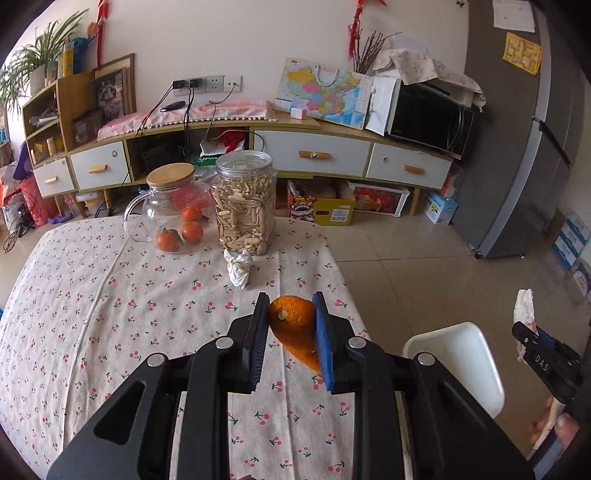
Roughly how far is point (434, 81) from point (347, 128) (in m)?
0.484

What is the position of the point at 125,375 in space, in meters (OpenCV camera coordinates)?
(-0.207, 0.164, 0.192)

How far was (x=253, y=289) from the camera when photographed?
322 millimetres

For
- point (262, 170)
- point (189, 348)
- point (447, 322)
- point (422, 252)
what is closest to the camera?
point (189, 348)

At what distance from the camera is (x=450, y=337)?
35.2 cm

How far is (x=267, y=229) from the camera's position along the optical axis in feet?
1.189

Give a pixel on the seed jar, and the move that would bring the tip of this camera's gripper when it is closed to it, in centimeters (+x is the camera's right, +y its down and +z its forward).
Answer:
[245, 203], offset (-6.6, -9.4, 19.2)

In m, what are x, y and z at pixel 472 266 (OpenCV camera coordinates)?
(0.915, 0.112, 0.879)

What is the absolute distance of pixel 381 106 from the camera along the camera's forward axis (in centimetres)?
75.8

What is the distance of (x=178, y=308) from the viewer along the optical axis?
28.3 cm

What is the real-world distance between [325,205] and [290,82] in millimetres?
593

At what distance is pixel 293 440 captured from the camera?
0.565ft

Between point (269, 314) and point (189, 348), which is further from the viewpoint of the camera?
point (189, 348)

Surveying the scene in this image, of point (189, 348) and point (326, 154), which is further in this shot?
point (326, 154)

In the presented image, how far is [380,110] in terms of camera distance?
2.518ft

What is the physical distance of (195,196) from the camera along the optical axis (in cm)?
34.4

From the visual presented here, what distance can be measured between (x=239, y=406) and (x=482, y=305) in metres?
1.015

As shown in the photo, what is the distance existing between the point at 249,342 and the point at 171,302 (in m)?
0.267
